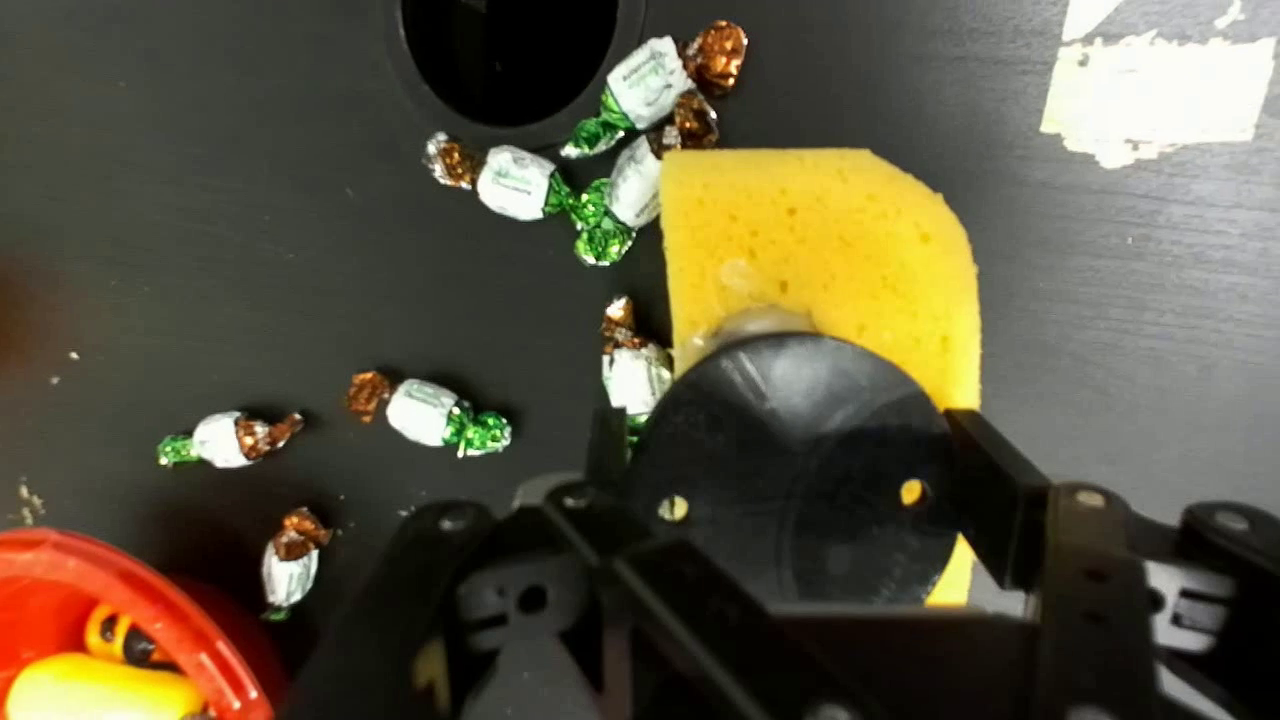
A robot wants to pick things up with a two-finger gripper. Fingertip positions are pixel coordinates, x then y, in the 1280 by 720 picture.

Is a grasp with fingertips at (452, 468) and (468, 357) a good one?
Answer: Yes

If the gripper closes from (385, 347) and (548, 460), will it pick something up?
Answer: Yes

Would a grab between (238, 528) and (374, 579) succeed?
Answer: Yes

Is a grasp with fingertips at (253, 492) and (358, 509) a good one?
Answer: No

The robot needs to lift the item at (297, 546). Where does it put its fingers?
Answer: [[262, 528], [348, 568]]

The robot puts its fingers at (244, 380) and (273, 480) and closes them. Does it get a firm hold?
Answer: Yes

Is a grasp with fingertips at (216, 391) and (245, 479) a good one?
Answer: Yes

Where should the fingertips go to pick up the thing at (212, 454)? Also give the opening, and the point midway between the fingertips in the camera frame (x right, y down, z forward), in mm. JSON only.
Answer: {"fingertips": [[223, 380], [244, 482]], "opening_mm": 41, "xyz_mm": [-158, 27, 282]}

